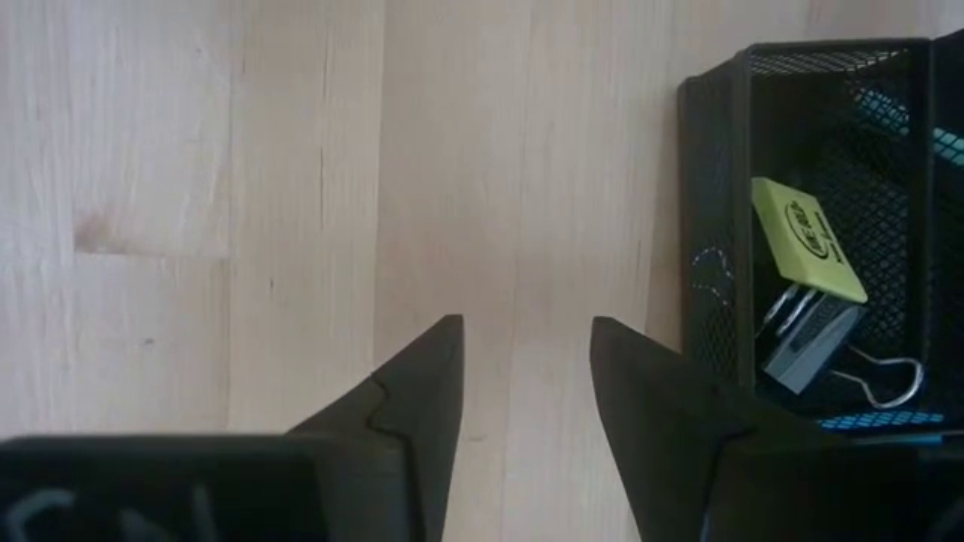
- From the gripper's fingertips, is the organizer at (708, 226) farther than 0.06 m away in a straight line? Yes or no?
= Yes
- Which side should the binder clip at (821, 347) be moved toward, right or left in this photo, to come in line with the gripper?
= left
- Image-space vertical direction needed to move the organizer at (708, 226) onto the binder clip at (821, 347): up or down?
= down
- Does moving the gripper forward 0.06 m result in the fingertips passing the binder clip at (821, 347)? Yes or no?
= Yes
